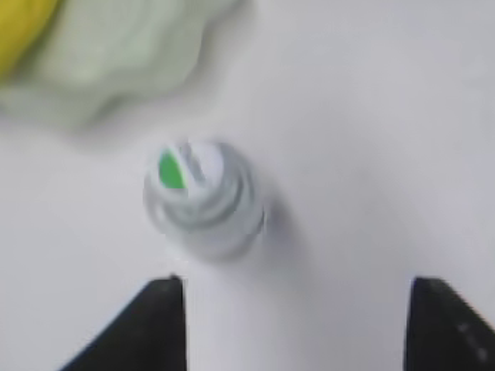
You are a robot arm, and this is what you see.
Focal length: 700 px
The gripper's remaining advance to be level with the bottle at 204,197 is 15.6cm.
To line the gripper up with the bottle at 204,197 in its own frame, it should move 3.4cm to the left and 5.2cm down.
